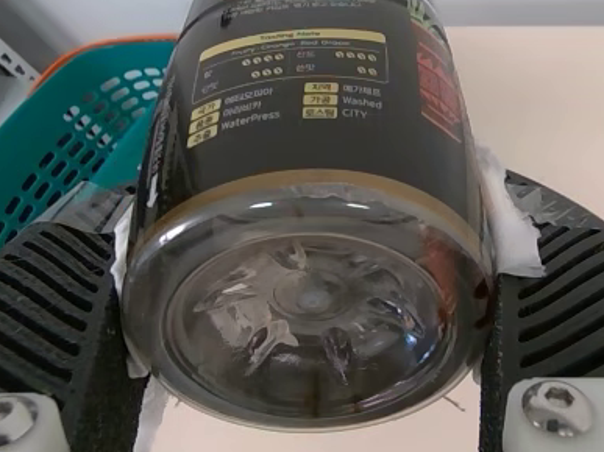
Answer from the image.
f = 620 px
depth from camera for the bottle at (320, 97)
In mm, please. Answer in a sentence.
The distance from the camera to the bottle at (320, 97) is 92 millimetres.

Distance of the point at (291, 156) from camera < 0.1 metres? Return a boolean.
True

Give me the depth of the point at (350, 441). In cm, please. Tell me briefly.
The point at (350, 441) is at a depth of 39.3 centimetres.

